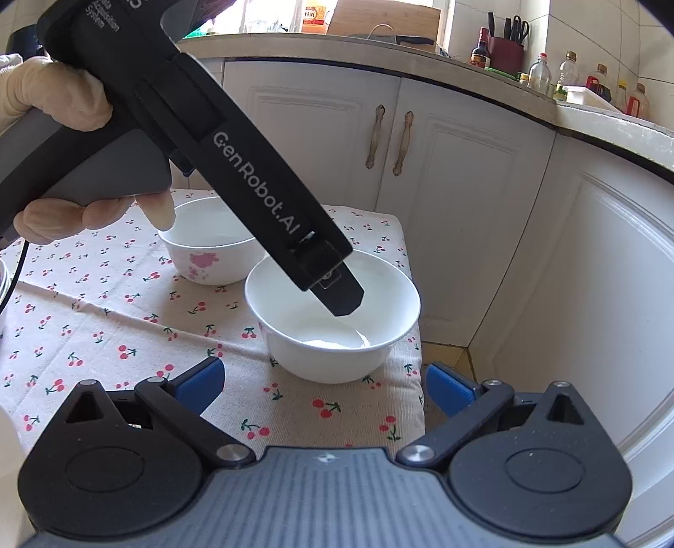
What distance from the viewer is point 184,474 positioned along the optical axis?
0.047 meters

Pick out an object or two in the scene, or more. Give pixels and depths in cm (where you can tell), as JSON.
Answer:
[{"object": "tiled floor strip", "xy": [455, 363]}, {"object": "plain white bowl", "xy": [333, 333], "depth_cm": 23.6}, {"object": "pink flower", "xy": [203, 261], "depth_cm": 23.0}]

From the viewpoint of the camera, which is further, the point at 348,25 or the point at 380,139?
the point at 348,25

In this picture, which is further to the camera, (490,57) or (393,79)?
(490,57)

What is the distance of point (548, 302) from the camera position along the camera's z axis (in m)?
0.527

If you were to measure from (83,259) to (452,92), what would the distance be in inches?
26.59

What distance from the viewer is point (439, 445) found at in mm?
59

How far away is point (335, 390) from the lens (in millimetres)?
192

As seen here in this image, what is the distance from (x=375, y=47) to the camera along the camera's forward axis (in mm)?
439

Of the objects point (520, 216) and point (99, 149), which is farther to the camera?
point (520, 216)

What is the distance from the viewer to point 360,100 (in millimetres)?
547

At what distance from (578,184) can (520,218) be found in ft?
0.656

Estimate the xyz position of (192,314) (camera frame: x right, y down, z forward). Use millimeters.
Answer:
(-108, 20, 233)

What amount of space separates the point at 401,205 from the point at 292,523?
68.7 centimetres

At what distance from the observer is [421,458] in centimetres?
5.6

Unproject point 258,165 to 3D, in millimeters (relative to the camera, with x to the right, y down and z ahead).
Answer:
(-18, -33, 78)

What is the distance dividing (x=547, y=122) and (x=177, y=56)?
727mm

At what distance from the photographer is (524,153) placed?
1.780ft
